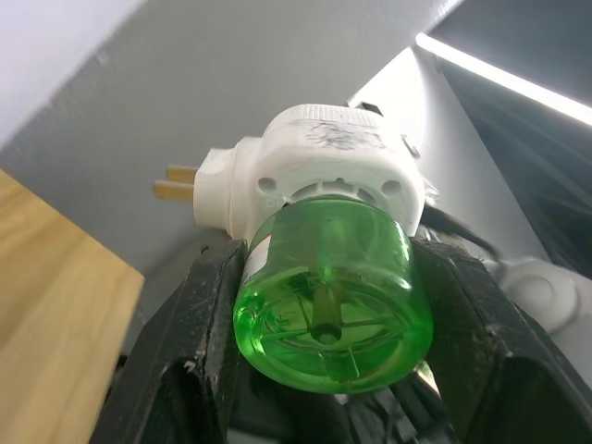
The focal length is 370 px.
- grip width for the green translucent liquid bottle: 4.0 cm
